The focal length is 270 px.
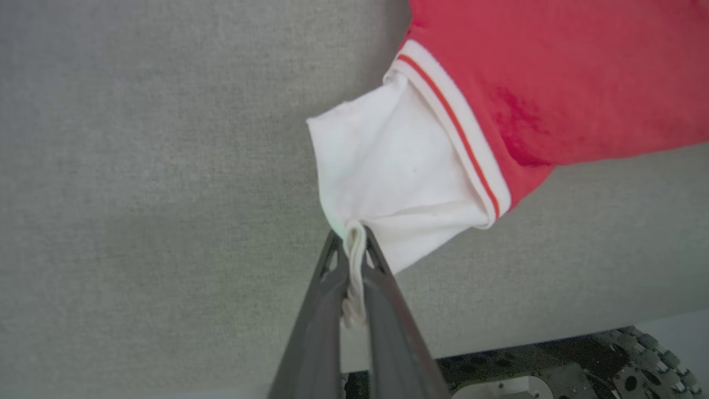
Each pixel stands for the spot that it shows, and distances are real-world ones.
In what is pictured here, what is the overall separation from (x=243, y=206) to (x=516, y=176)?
0.486 ft

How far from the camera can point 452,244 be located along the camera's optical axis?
16.4 cm

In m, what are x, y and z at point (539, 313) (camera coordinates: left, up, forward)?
(-0.120, -0.074, 0.176)

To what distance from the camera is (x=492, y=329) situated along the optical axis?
175 mm

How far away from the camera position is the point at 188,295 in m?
0.156

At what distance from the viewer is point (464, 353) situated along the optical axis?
17.7cm

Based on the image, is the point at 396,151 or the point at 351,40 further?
the point at 351,40

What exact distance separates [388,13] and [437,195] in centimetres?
10.6

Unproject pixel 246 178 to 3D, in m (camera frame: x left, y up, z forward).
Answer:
(0.059, 0.011, 0.150)

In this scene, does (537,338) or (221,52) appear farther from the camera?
(537,338)

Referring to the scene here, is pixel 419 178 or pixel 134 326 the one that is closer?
pixel 419 178

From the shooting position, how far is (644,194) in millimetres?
170

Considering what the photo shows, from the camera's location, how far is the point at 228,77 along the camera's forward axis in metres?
0.145

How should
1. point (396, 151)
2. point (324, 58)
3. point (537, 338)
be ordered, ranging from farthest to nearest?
point (537, 338)
point (324, 58)
point (396, 151)

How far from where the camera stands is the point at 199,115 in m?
0.145

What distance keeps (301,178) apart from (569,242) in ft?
0.562

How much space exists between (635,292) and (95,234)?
0.342 metres

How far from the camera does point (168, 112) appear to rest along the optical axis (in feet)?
0.474

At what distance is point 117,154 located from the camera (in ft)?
0.473

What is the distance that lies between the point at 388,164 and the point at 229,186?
0.088 m

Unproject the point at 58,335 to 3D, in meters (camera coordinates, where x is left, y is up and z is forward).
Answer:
(0.178, -0.083, 0.154)

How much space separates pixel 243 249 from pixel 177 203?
44mm

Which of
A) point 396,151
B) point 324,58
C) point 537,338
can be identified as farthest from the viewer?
point 537,338
